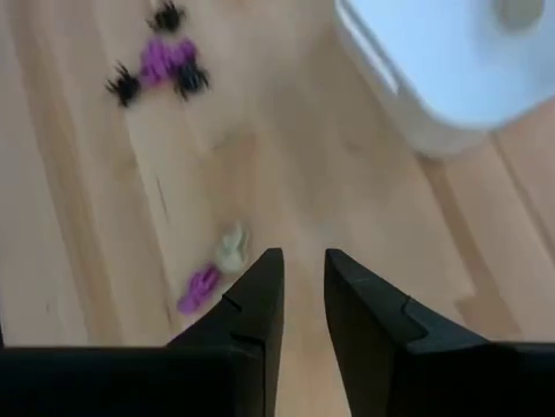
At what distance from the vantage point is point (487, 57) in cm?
22.3

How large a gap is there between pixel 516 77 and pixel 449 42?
44mm

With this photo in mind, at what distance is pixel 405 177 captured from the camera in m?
0.228

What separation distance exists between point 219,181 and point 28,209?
156mm

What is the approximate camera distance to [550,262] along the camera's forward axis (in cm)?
20.5

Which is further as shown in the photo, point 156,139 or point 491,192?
point 156,139

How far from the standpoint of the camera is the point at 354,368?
0.081m

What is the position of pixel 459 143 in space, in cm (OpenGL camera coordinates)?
(9.2, 3.3, -18.9)

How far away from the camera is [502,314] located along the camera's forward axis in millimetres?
206

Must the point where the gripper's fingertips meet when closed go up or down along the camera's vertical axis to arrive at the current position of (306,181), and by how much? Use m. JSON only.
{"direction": "up", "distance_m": 0.035}

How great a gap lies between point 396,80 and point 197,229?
6.04 inches

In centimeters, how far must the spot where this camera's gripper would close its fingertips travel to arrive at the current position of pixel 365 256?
12.5

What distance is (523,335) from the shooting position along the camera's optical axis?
0.665ft

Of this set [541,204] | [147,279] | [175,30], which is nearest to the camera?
[541,204]

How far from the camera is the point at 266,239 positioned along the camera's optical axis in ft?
0.792

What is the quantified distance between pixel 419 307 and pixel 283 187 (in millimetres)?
176

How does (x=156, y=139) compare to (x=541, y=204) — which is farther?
(x=156, y=139)

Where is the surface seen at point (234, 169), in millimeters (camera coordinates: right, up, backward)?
(-29, 26, -253)

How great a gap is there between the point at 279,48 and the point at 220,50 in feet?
0.143

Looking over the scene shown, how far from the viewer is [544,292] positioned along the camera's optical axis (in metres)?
0.203

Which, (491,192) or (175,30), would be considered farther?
(175,30)

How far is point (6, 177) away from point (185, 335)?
0.309m

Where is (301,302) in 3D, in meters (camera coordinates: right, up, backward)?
(0.014, -0.058, -0.231)

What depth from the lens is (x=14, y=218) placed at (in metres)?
0.286

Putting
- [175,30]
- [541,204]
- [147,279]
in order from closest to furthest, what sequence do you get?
[541,204] → [147,279] → [175,30]

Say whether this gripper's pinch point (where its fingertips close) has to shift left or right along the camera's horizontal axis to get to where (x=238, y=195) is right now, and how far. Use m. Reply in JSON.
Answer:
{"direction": "left", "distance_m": 0.036}

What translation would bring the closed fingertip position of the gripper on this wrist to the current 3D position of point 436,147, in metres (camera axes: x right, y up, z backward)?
(0.075, 0.050, -0.091)
